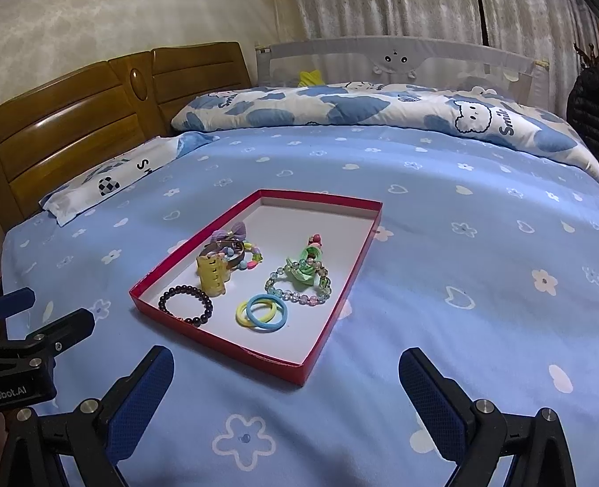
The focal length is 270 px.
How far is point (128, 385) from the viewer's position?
0.07 meters

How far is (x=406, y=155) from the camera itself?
2.073ft

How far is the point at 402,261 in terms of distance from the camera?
306mm

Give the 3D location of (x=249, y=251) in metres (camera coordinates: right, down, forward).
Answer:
(-0.064, 0.009, 0.346)

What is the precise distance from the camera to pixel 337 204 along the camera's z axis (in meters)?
0.41

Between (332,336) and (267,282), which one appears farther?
(267,282)

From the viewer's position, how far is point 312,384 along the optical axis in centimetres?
18.4

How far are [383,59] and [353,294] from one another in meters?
1.59

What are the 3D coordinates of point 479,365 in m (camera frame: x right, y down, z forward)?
(0.154, 0.096, 0.174)

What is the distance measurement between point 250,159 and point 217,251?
45.3 cm

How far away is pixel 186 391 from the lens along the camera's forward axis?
0.18m

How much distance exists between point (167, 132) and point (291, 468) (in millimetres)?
1490

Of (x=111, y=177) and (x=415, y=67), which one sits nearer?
(x=111, y=177)

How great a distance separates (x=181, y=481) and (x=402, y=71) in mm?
1784

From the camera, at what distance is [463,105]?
80.7cm

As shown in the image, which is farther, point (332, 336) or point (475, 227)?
point (475, 227)

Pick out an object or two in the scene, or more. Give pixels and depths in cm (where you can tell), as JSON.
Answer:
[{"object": "red tray", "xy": [215, 347], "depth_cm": 20.8}, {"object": "pastel bead bracelet", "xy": [298, 286]}, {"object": "black bead bracelet", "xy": [185, 304]}, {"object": "purple bow", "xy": [234, 233], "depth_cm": 36.0}]

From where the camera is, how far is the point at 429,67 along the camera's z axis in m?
1.19
